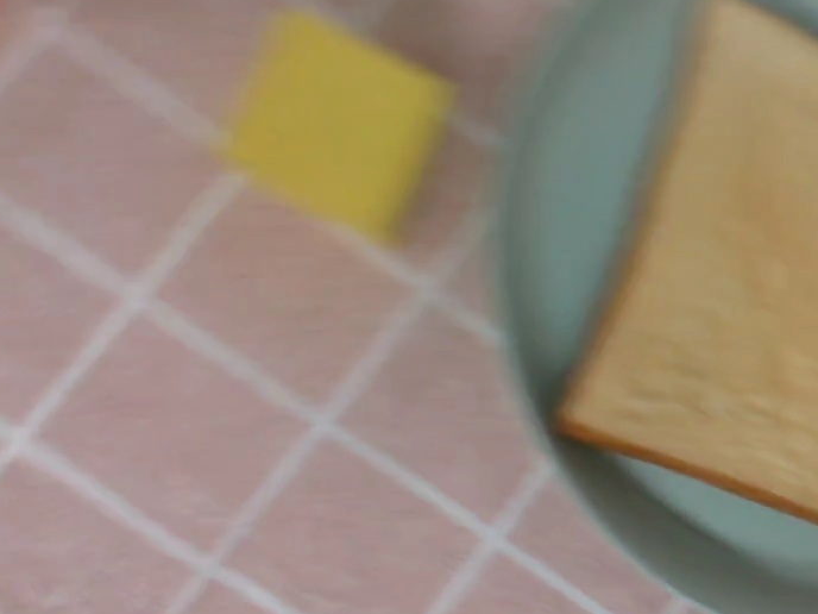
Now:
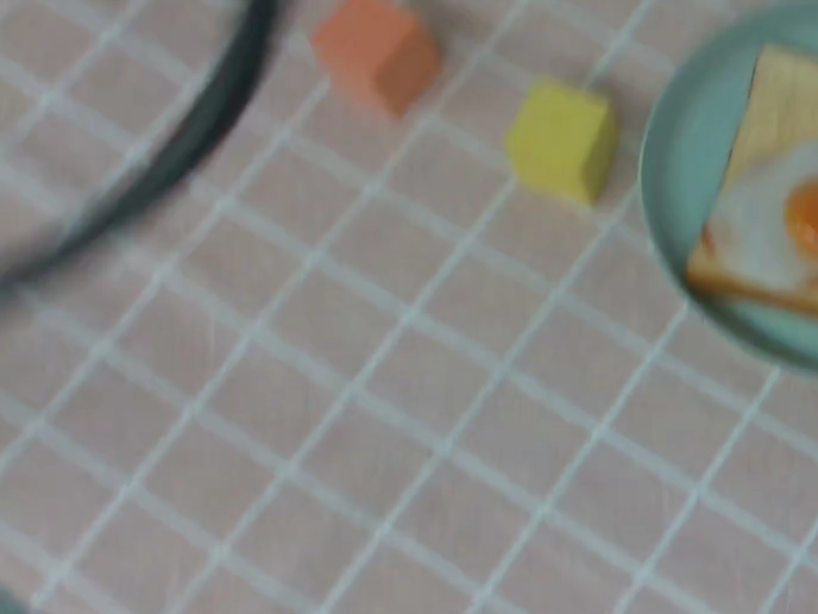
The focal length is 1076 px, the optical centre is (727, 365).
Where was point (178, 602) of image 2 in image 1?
out of view
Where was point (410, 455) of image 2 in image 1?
out of view
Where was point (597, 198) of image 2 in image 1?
[401, 242]
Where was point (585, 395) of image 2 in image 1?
out of view
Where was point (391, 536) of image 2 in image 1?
out of view
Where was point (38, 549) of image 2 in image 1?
out of view
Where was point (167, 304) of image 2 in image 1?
out of view
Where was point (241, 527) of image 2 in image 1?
out of view
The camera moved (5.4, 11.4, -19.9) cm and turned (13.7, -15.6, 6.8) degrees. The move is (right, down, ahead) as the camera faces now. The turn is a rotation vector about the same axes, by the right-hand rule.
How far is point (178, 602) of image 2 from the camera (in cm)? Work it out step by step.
Match in image 1: out of view, so can't triangulate
Depth by eye ≈ 42.1 cm
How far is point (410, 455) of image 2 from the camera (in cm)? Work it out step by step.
Match in image 1: out of view, so can't triangulate
Depth by eye ≈ 43.9 cm
